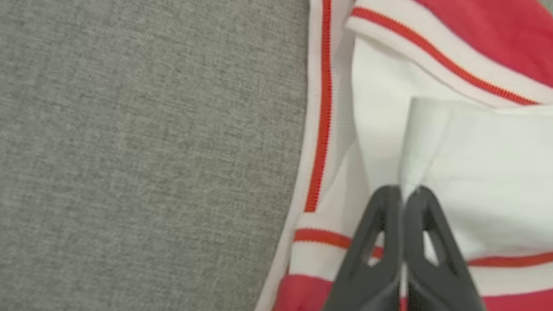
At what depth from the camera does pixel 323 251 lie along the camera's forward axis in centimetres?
13.6

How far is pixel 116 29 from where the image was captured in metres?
0.158

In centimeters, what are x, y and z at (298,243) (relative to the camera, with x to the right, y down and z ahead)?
(0.6, 2.4, 14.0)

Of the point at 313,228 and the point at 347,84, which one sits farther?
the point at 347,84

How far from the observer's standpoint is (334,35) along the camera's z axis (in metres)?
0.171

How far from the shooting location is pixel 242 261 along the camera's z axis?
14.2 cm

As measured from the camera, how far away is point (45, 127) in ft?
0.471

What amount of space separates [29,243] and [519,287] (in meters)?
0.141

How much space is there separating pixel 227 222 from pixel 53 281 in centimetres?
4.3

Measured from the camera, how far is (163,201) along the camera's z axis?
0.470 feet

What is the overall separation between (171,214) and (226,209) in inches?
0.56

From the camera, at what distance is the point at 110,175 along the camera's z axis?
0.468 ft

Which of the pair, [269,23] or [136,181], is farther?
[269,23]

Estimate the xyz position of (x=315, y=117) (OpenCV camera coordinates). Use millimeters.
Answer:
(13, -12, 161)

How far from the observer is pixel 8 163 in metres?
0.139

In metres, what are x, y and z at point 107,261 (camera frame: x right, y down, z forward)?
(-0.042, 0.027, 0.136)

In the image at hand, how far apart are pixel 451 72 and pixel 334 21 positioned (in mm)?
44

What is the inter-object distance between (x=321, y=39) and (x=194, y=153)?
0.059m

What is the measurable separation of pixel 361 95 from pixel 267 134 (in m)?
0.031

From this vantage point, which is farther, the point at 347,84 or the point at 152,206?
the point at 347,84

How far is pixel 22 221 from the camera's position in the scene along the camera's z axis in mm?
135
